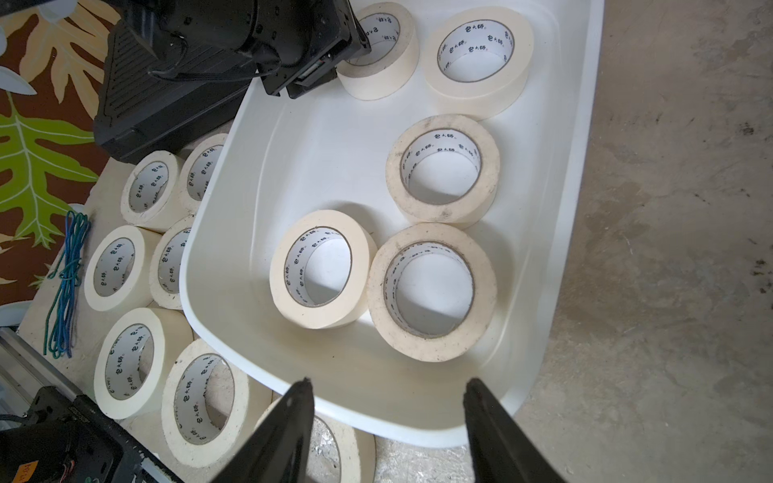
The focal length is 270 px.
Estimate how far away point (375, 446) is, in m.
0.25
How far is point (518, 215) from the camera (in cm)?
26.7
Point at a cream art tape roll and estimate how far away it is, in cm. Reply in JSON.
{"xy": [444, 133], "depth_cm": 28.7}
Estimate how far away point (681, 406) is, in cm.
20.3
